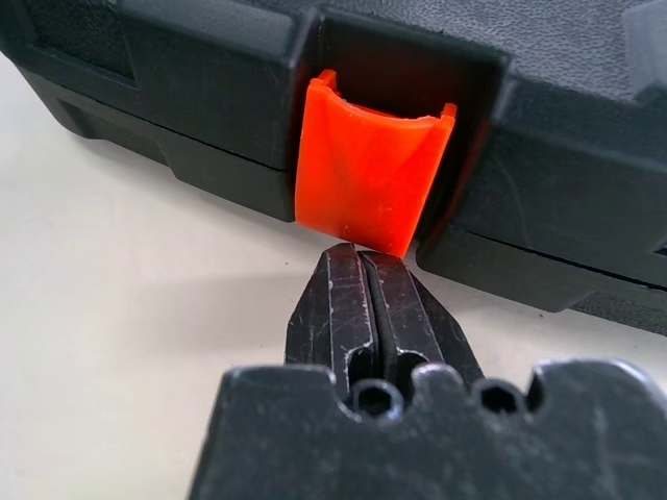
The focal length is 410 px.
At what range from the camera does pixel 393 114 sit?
76 millimetres

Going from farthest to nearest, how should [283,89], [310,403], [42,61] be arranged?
[42,61] > [283,89] > [310,403]

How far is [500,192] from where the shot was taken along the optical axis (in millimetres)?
72

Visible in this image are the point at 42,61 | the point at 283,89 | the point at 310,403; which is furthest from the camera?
the point at 42,61

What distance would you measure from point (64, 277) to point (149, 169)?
1.66 inches

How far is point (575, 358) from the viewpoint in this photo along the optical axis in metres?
0.101

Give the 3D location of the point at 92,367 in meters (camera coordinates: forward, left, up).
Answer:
(0.098, 0.058, -0.029)

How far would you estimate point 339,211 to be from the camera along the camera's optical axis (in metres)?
0.084

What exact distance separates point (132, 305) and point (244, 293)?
1.15 inches

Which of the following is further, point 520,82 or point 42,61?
point 42,61

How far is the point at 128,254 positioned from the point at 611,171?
113 mm

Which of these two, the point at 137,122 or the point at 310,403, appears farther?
the point at 137,122

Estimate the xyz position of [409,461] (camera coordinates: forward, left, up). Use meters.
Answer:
(0.045, -0.009, -0.024)

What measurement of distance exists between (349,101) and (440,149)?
0.021 metres

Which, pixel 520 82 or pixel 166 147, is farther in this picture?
pixel 166 147

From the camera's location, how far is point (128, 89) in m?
0.087

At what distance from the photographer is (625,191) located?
0.063 metres

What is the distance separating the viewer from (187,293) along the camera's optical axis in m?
0.108

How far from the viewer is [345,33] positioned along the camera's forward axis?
6.7 cm

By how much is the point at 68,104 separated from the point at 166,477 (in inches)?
3.92

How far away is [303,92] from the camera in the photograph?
0.241 feet

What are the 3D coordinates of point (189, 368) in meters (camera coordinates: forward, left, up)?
(0.099, 0.034, -0.029)

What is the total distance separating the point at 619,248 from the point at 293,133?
63mm
